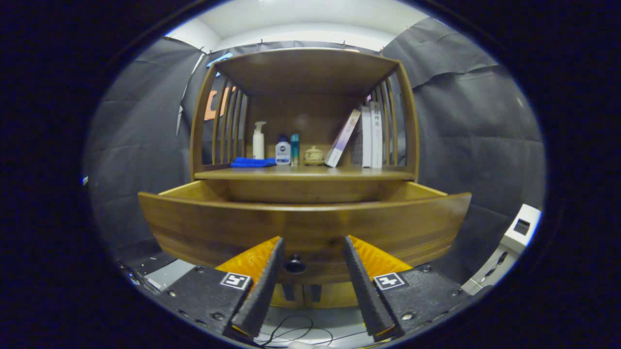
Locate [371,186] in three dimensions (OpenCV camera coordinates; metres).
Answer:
(0.158, 0.032, 0.418)

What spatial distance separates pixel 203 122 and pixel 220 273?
0.407 metres

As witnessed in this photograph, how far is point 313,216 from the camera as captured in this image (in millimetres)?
145

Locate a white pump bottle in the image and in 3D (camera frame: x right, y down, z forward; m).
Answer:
(259, 141), at (-0.215, -0.158, 0.570)

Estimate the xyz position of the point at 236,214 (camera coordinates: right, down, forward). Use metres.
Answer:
(-0.079, 0.044, 0.140)

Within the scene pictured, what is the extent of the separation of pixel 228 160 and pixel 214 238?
0.432 meters

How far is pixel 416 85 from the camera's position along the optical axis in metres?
0.716

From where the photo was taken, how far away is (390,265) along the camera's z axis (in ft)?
0.266

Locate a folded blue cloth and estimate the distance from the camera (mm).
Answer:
[252,162], 514 mm

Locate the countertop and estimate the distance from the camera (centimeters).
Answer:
[305,173], 33.4 centimeters

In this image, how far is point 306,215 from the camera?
0.144 meters

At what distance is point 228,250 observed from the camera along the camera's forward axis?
149mm

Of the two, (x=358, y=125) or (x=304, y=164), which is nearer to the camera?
(x=358, y=125)

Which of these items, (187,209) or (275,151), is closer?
(187,209)

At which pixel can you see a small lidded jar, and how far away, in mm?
[313, 155], 587 mm

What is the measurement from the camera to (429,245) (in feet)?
0.540

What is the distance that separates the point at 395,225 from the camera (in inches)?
6.00

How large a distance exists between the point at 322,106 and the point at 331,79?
7.01 inches

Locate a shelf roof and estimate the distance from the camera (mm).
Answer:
[305, 70], 405 mm

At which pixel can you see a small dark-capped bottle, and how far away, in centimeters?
(282,151), 62.0 centimeters

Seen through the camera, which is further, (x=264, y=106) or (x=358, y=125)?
(x=264, y=106)

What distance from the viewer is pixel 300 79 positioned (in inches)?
18.60

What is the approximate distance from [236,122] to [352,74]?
1.577 ft
